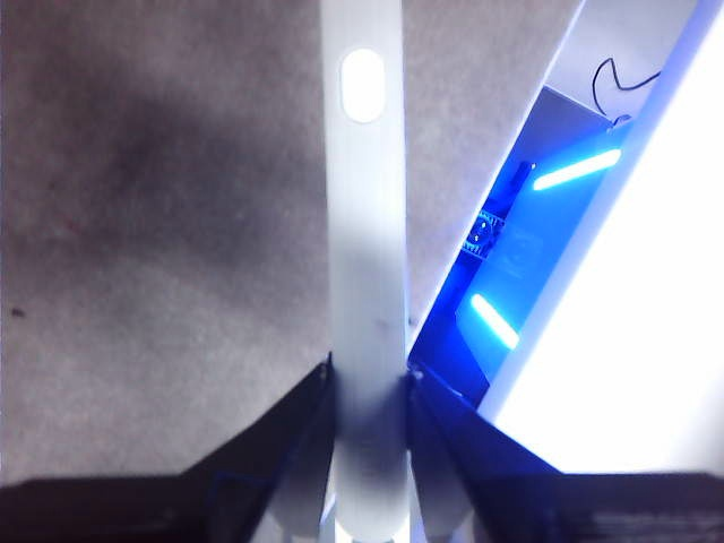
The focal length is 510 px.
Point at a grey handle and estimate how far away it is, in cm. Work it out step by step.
Location: (368, 282)
Edge pixels: (329, 272), (406, 270)
Apparent size = sqrt((406 - 329)^2 + (272 - 270)^2) = 77 px
True size ≈ 1.7 cm
Distance = focal length * true size / apparent size = 510 * 1.7 / 77 = 11.3 cm
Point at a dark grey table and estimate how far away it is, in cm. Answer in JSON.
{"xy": [147, 260], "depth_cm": 21.0}
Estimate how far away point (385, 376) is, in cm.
11.5
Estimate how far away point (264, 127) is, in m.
0.206
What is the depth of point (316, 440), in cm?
10.3
